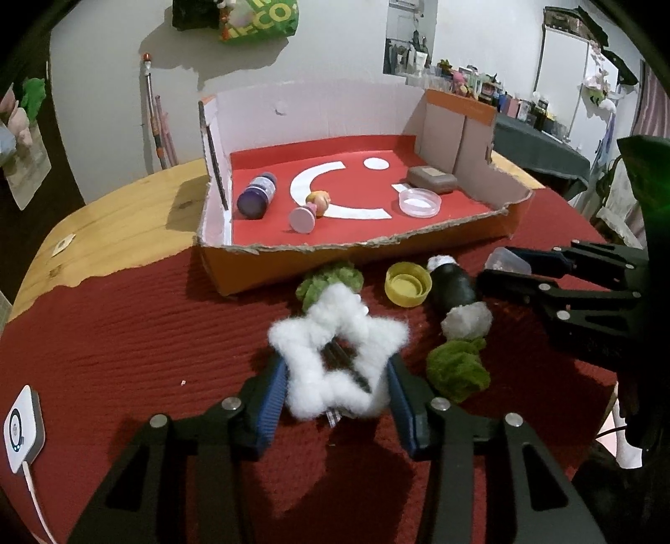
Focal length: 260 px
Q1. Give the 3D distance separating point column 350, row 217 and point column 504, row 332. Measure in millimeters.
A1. 154

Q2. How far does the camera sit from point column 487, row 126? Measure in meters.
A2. 0.197

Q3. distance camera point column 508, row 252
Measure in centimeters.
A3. 15.0

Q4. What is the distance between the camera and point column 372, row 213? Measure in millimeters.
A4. 219

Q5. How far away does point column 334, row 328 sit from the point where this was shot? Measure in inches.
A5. 4.6

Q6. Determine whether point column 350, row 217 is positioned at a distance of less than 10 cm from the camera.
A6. no

